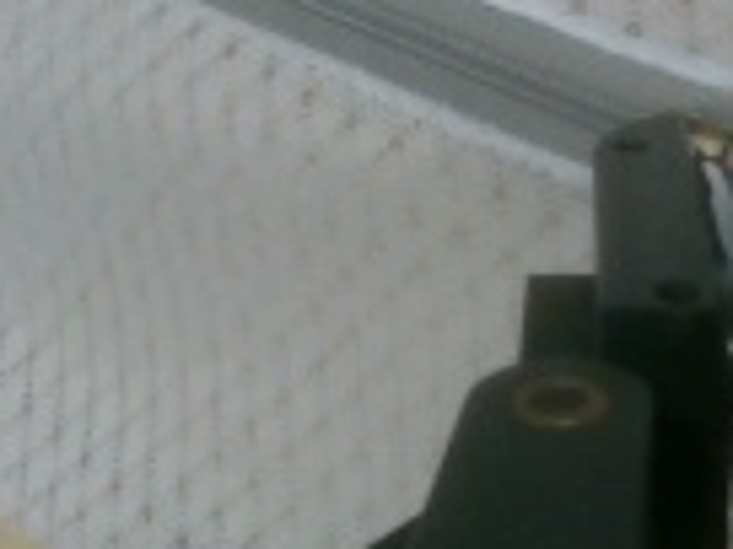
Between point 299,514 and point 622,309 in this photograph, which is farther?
point 299,514

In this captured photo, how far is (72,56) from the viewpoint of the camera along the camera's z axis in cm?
19.8

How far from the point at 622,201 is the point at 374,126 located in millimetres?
84

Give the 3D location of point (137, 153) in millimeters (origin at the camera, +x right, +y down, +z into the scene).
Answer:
(-34, -19, 192)

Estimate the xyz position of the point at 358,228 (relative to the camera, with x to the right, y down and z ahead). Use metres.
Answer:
(-0.001, -0.007, 0.174)

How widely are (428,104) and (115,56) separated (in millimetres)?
55

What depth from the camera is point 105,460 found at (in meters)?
0.195

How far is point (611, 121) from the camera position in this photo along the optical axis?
0.513 feet

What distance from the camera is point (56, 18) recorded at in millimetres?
201

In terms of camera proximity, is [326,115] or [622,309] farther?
[326,115]

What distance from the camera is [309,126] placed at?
0.177m

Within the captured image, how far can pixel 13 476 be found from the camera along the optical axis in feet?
0.668

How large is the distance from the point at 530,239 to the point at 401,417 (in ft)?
0.103

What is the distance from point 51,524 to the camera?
0.655ft

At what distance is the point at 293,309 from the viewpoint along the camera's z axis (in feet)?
0.589

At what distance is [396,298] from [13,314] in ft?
0.229

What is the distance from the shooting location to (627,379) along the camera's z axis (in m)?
0.072

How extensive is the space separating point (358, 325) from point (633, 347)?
0.098 m

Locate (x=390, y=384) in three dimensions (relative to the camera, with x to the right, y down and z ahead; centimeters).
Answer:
(0.4, 1.5, 17.2)
